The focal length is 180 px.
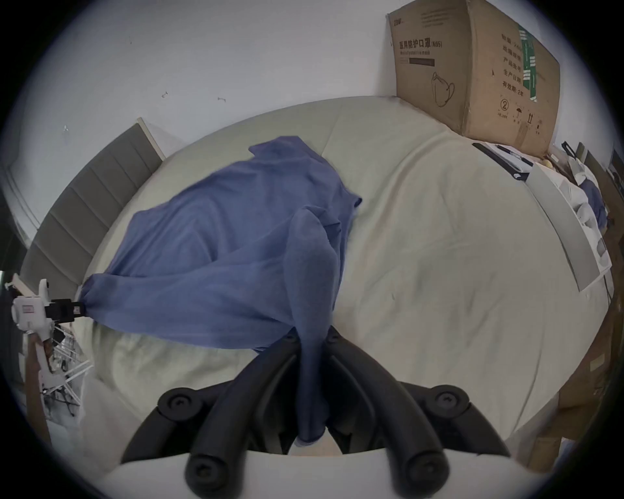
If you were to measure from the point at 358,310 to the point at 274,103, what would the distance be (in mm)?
1039

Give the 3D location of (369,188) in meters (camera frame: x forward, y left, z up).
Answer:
(0.249, -0.083, 0.088)

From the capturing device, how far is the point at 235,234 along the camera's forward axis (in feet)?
0.76

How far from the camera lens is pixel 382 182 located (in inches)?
9.95

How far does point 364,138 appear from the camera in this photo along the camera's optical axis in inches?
13.97

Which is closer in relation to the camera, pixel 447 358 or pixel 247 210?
pixel 447 358

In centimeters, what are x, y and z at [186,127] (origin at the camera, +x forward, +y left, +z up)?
(79.2, 76.0, 74.7)

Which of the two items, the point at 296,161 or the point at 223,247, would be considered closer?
the point at 223,247

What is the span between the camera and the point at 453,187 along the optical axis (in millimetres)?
226

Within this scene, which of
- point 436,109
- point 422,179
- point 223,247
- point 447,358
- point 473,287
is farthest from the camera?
point 436,109

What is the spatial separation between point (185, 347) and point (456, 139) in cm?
68.1

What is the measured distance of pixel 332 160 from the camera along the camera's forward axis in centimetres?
31.5

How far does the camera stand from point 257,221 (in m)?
0.24

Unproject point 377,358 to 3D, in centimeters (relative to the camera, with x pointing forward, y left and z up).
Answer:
(13.4, -5.6, -9.2)

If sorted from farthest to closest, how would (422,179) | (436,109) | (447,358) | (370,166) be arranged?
(436,109)
(370,166)
(422,179)
(447,358)

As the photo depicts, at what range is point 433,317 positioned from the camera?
0.14 m

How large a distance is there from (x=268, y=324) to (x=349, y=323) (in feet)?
0.25

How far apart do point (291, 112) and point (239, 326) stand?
806 millimetres

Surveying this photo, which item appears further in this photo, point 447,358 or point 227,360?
point 227,360

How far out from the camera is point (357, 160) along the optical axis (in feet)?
0.98

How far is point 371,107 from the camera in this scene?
0.54 m

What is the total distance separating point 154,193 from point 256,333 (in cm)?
69.8
